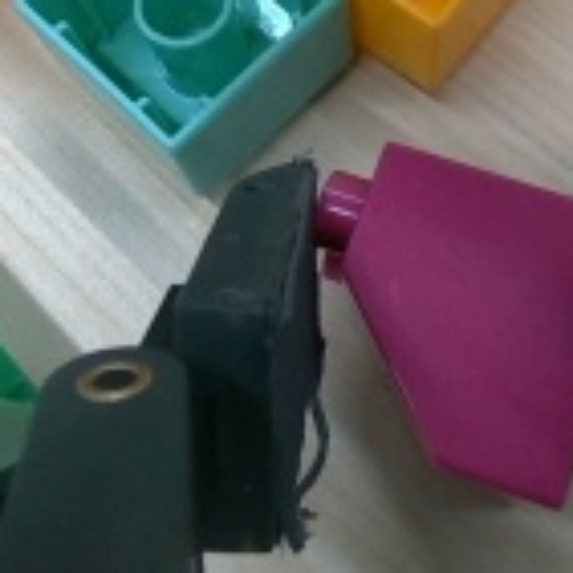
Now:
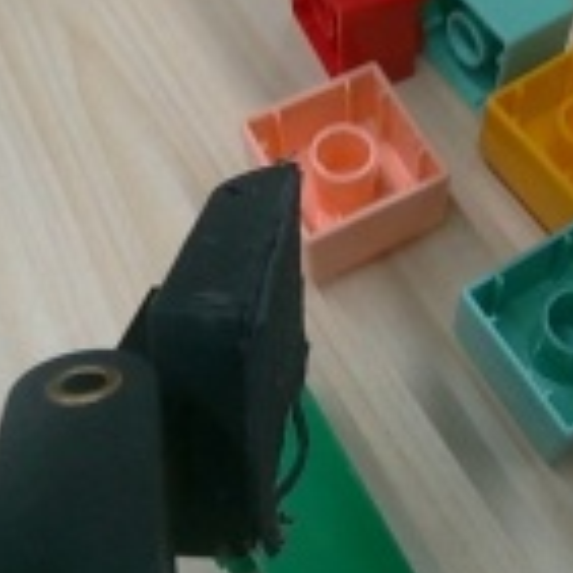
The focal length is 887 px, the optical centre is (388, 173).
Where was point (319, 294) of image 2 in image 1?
out of view
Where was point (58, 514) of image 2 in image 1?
on the gripper
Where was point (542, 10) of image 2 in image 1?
out of view
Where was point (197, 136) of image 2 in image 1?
out of view
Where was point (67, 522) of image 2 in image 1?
on the gripper
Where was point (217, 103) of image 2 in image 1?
out of view
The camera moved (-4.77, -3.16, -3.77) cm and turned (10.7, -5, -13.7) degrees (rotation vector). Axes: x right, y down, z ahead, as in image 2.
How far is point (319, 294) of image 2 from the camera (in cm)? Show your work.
Match in image 1: out of view, so can't triangulate
Depth ≈ 18.4 cm
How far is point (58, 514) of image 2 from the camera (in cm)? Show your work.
Match in image 1: it moves with the camera, so can't triangulate
Depth ≈ 5.5 cm
